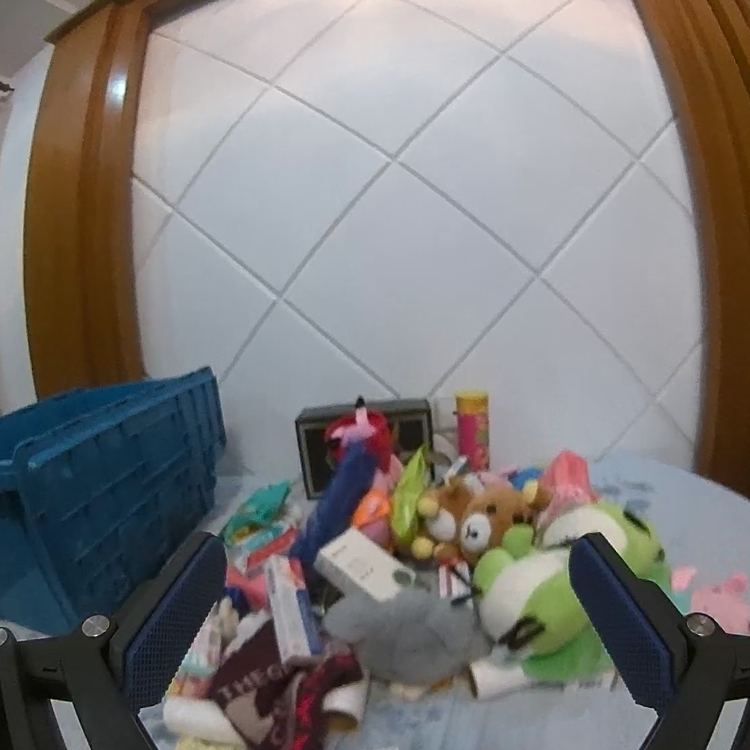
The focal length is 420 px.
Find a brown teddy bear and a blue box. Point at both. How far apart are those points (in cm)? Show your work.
Brown teddy bear: at (502, 508), depth ~ 53.4 cm
Blue box: at (62, 501), depth ~ 34.9 cm
Gap in the image plane ~ 51.8 cm
Depth gap = 53.4 - 34.9 = 18.5 cm
Total distance = sqrt(gap in the image plane**2 + depth gap**2) = sqrt(51.8**2 + 18.5**2) = 55.0 cm
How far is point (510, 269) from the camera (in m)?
0.87
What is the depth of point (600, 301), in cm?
86.7
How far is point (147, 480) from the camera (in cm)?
53.4
